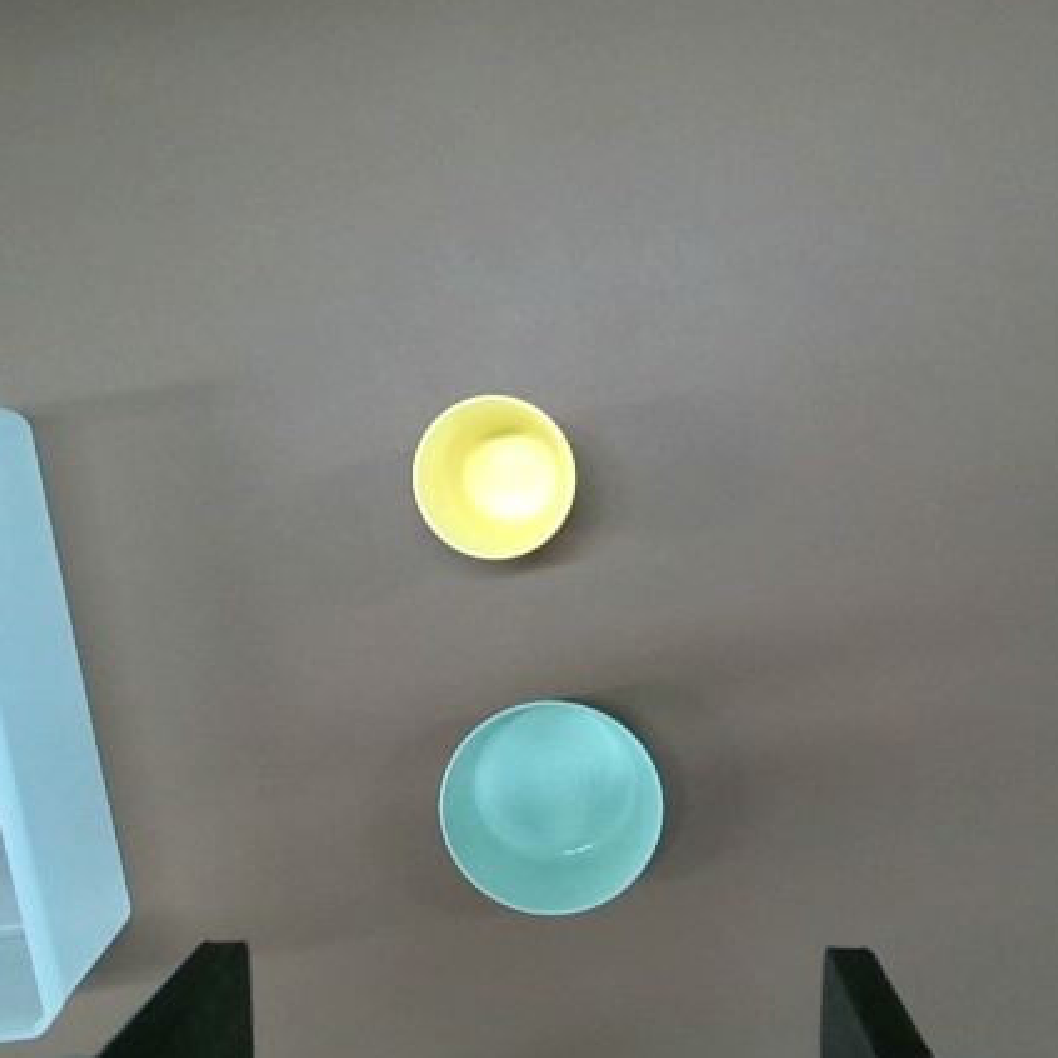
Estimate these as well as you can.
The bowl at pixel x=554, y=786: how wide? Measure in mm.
Approximately 124 millimeters.
